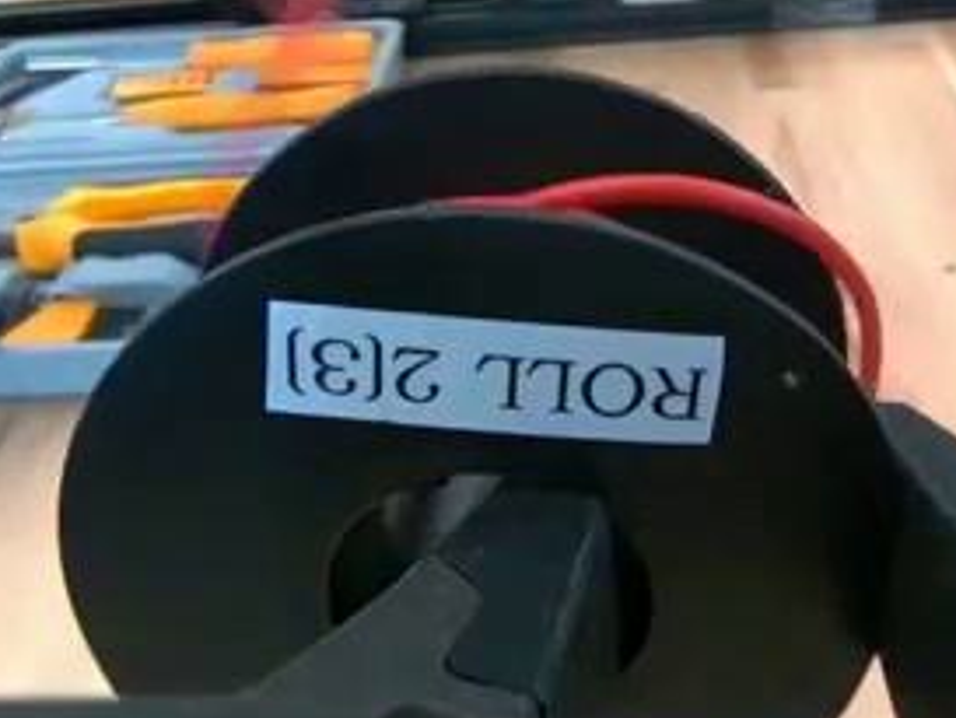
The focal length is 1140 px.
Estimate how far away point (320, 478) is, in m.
0.090
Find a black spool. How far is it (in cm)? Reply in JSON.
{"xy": [485, 425], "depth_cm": 8.8}
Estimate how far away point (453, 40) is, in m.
0.579
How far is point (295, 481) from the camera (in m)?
0.090
